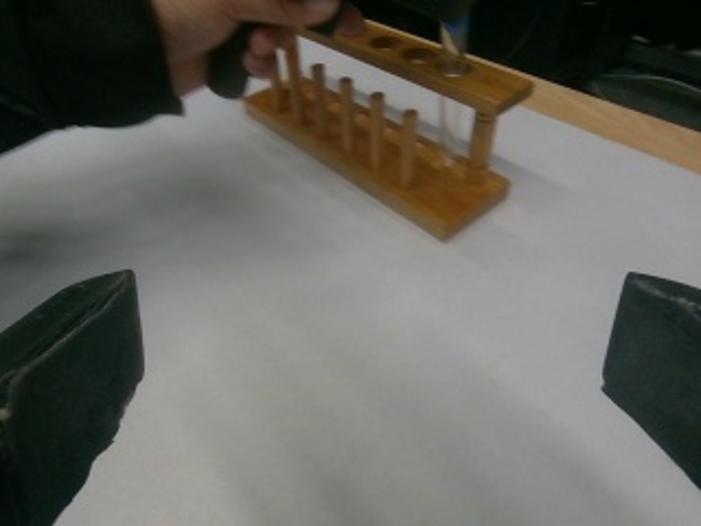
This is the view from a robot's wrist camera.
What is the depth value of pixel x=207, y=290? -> 29.1cm
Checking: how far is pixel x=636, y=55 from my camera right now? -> 185.2cm
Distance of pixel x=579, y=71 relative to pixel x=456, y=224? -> 156.4cm
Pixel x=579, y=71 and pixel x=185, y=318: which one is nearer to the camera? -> pixel x=185, y=318
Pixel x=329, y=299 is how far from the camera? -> 28.4cm
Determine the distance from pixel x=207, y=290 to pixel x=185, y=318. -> 2.4cm
